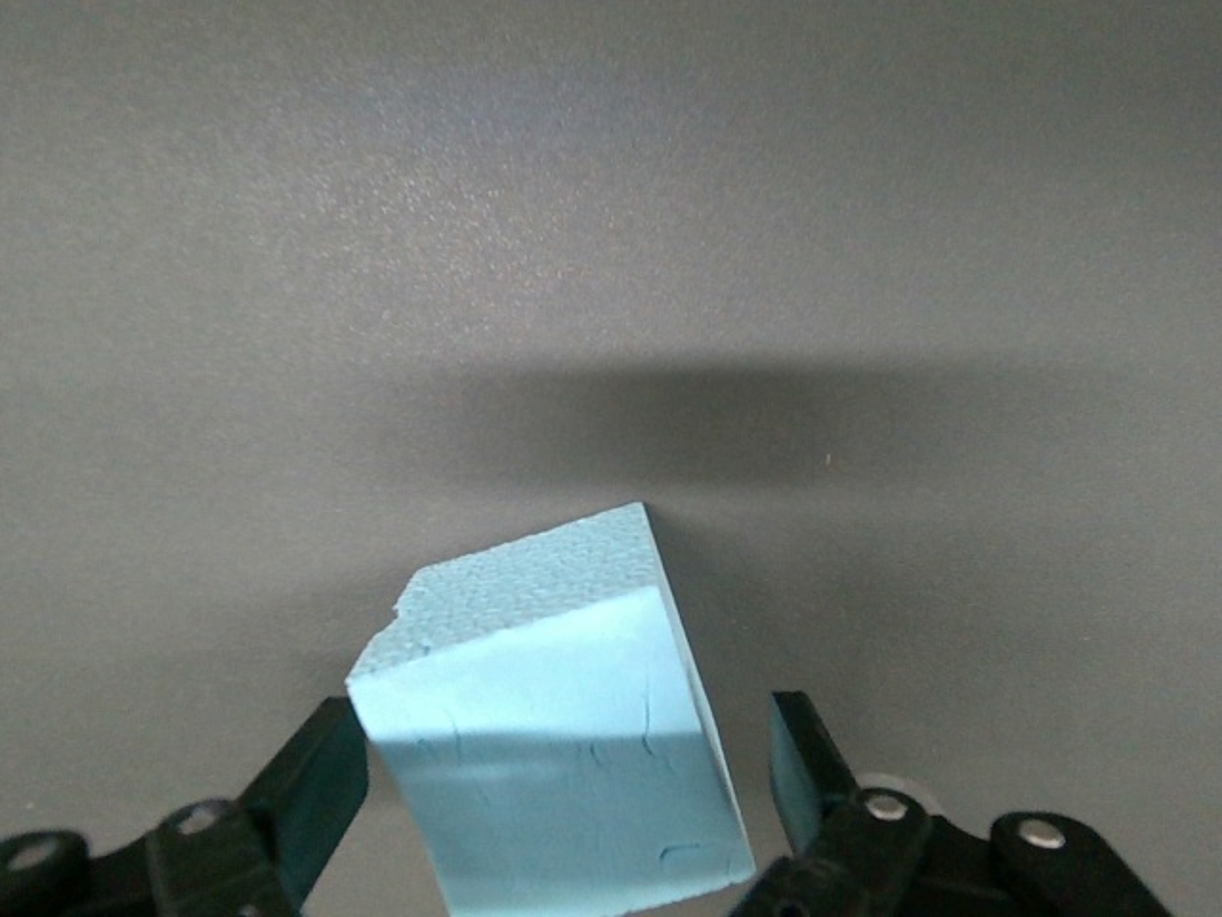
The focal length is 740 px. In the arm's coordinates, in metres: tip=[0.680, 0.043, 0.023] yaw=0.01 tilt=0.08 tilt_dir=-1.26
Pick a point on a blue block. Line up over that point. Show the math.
Blue block: at (556, 747)
Spot straight below the gripper: (570, 746)
Error right in the picture: about -0.001 m
Error up in the picture: about 0.021 m
Picture right, in the arm's axes = (cos(yaw), sin(yaw)) = (cos(0.01), sin(0.01)) = (1.000, 0.010)
Picture up, in the arm's axes = (-sin(yaw), cos(yaw)) = (-0.010, 1.000)
Move = error right * picture right + error up * picture up = -0.001 * (1.000, 0.010) + 0.021 * (-0.010, 1.000) = (-0.001, 0.021) m
Target = tip + move = (0.680, 0.043) + (-0.001, 0.021) = (0.679, 0.064) m
Length of the move = sqrt((-0.001)^2 + 0.021^2) = 0.021 m
Lined up to begin with (within 0.02 m)? 0.021 >= 0.02, so no
